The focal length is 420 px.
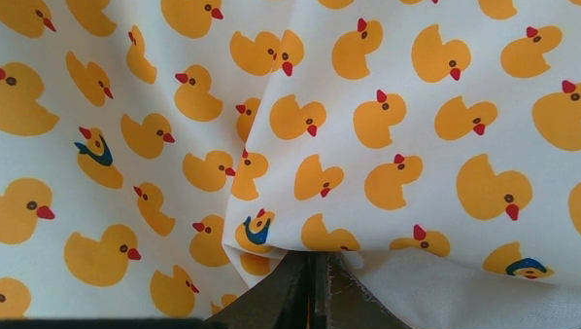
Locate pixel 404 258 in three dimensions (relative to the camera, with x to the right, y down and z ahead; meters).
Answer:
(0.039, 0.032, 0.138)

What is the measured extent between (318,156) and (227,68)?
0.142 ft

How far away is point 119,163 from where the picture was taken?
0.138 meters

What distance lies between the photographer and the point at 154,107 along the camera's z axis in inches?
5.79

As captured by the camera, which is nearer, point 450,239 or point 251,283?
point 450,239

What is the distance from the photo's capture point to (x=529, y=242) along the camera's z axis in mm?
107

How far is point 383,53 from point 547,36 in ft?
0.159

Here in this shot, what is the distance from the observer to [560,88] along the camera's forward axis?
11.1cm

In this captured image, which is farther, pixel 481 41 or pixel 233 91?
pixel 233 91

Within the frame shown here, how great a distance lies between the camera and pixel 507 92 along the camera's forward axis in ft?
0.384

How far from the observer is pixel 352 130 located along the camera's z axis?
5.21 inches

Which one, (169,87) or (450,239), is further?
(169,87)

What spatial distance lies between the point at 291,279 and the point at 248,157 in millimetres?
53

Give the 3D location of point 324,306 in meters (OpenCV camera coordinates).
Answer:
(0.007, 0.029, 0.085)

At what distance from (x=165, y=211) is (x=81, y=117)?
0.125 feet

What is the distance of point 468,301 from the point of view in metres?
0.140

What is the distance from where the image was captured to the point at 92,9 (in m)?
0.146

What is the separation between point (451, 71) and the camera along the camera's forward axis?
125mm

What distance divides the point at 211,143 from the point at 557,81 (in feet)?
0.364

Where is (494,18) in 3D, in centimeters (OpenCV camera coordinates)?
(6.1, -4.4, 12.0)

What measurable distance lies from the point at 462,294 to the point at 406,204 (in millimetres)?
49
